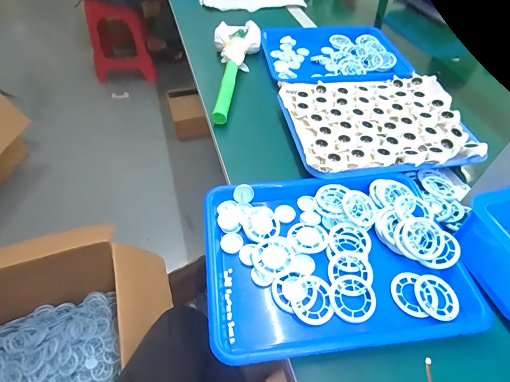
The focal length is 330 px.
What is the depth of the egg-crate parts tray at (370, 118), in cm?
61.6
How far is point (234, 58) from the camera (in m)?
0.697
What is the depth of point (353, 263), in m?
0.425
